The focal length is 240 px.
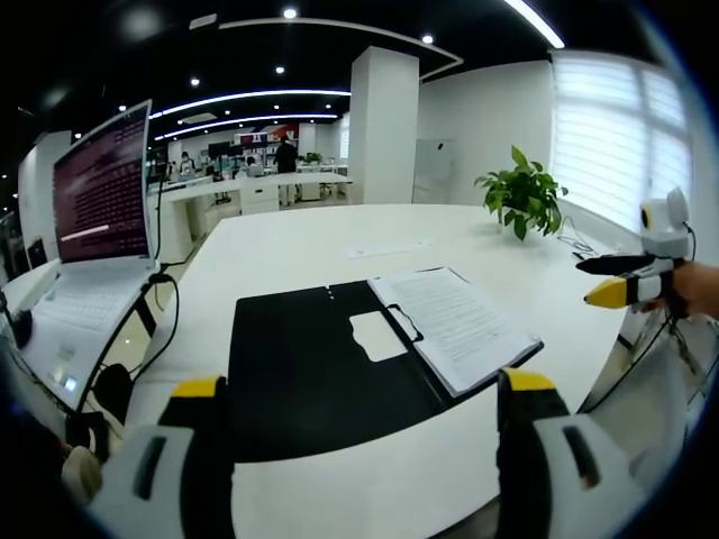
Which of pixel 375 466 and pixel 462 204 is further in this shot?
pixel 462 204

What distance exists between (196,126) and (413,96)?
18.879 feet

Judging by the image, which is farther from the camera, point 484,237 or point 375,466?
point 484,237

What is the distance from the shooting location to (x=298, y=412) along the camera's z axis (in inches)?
8.96

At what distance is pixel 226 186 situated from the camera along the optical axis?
2.14 meters

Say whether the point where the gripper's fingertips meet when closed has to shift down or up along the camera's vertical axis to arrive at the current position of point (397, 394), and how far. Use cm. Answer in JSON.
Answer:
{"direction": "down", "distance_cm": 9.5}

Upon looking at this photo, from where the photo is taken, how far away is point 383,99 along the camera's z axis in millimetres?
2351

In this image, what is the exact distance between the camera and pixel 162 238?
1.76 meters

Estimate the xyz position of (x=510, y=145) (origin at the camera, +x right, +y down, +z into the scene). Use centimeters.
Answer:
(174.8, -146.1, 210.3)

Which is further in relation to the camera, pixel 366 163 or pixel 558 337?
pixel 366 163

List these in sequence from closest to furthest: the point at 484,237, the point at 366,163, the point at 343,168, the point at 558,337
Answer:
the point at 558,337 → the point at 484,237 → the point at 366,163 → the point at 343,168

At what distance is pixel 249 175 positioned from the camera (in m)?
3.19

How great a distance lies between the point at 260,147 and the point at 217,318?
5011mm

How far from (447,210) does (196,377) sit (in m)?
1.29

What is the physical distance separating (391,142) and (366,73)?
39.64 inches

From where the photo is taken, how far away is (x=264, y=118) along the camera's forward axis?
17.222ft

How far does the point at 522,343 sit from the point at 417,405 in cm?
21.3

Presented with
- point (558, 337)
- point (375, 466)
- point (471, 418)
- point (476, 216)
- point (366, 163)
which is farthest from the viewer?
point (366, 163)

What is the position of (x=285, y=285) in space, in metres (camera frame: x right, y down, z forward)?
(-0.158, 0.034, 0.470)

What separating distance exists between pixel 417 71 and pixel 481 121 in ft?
3.60

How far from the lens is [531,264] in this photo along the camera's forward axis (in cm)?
62.2

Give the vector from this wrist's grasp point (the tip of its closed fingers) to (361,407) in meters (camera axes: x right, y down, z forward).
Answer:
(-0.005, 0.102, 0.126)

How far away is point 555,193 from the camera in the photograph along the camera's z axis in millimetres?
690

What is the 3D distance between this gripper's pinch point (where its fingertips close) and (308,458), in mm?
158

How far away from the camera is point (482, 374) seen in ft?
0.87

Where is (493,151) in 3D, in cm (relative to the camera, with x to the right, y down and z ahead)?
(164.1, -147.7, 235.4)

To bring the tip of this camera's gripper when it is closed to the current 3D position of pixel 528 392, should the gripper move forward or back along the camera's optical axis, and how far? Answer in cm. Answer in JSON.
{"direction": "back", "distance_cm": 4.6}
